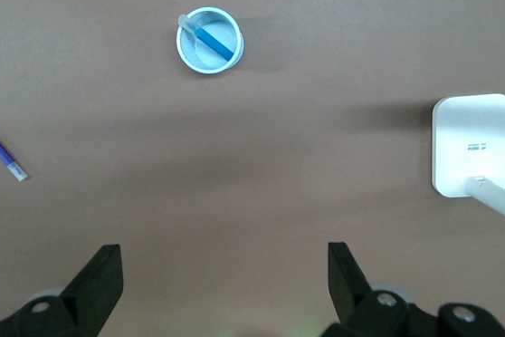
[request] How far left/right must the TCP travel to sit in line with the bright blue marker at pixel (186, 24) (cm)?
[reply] Left by 7.0 cm.
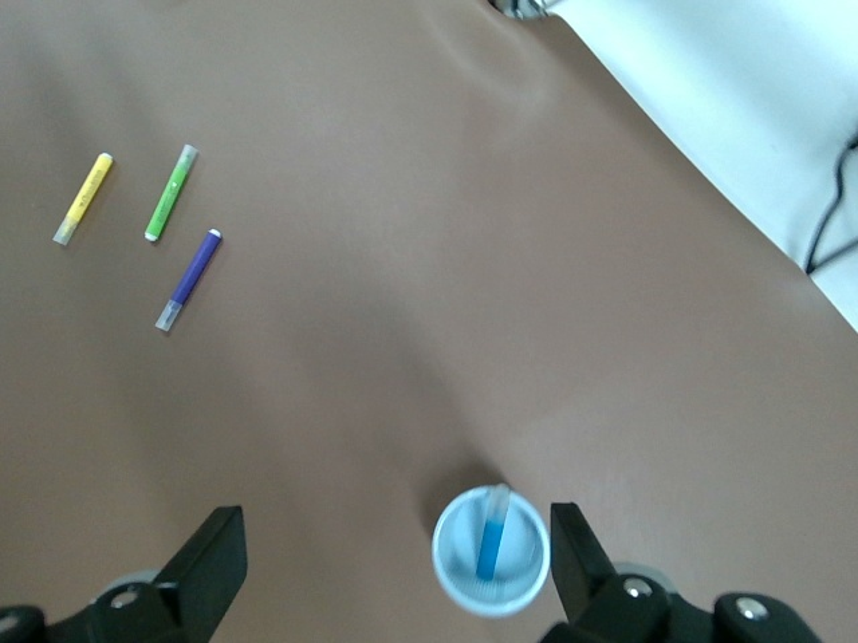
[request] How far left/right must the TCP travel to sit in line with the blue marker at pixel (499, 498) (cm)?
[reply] Right by 6.5 cm.
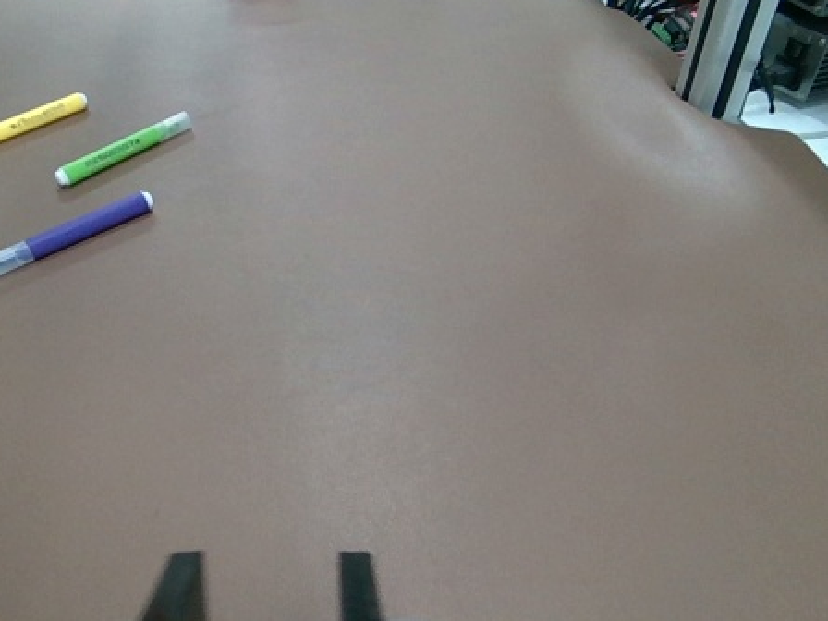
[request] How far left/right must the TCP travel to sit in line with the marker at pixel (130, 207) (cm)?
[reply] Left by 12.3 cm.
